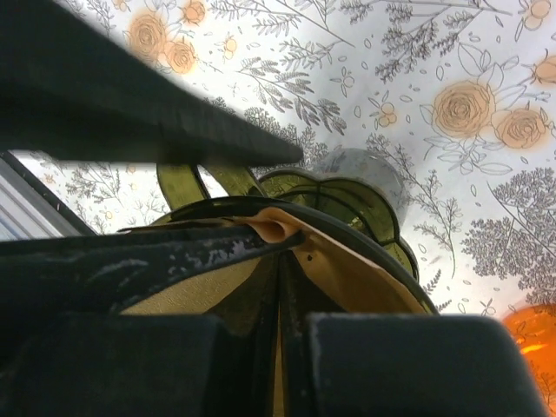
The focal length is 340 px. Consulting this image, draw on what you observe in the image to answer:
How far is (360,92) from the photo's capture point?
263 mm

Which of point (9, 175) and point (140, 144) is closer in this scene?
point (140, 144)

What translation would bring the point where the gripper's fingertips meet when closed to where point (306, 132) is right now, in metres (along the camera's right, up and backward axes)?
(0.023, 0.086, -0.137)

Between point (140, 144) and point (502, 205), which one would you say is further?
point (502, 205)

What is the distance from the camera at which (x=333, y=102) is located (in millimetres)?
272

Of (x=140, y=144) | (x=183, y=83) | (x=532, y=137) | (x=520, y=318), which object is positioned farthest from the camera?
(x=183, y=83)

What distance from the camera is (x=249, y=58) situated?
0.29 meters

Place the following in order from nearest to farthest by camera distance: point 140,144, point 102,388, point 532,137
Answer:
1. point 102,388
2. point 140,144
3. point 532,137

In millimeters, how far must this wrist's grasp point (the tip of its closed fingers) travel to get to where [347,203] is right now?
39

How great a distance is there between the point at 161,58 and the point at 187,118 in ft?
0.98

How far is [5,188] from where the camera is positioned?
1.449 feet

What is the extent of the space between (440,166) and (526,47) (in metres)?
0.09

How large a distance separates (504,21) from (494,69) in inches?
1.15

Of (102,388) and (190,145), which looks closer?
(102,388)

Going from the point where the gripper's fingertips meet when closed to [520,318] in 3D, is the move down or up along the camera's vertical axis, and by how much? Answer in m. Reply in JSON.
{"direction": "down", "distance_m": 0.063}

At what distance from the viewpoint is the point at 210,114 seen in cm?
6.7

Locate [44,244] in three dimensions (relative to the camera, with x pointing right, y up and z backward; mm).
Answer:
(-30, -4, -42)

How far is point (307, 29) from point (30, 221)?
1.381 ft

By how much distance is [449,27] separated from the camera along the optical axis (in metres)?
0.23

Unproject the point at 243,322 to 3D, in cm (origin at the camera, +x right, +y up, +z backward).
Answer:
(-0.8, -2.3, -7.1)

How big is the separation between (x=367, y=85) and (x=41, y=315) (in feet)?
0.86

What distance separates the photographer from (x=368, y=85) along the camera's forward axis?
260 mm

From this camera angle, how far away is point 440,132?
9.90 inches

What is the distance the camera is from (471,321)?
3.3cm

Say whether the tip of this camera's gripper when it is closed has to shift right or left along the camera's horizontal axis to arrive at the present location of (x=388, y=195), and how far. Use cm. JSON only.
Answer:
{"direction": "right", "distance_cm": 8.8}

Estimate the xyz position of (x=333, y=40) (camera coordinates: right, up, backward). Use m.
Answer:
(0.040, 0.132, -0.260)

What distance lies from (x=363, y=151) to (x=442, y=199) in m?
0.07
